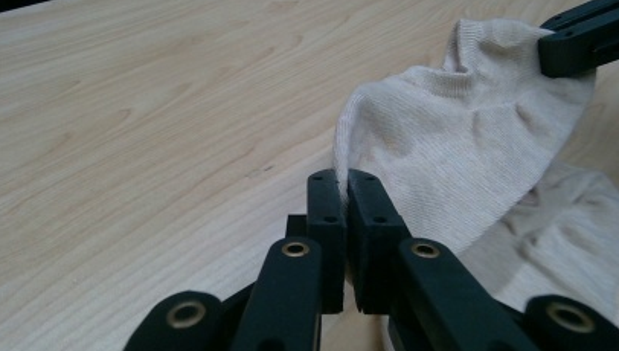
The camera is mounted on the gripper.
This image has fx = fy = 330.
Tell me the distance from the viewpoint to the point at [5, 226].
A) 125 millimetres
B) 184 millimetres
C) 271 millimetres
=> B
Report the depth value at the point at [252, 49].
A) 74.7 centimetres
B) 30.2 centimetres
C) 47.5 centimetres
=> B
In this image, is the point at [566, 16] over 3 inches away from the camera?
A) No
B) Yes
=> B
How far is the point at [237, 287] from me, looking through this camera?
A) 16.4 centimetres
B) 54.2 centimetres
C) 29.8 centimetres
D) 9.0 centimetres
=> A
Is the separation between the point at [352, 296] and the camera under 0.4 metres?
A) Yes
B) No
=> A
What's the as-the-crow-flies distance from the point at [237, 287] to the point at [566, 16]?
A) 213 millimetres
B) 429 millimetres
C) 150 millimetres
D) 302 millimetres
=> A
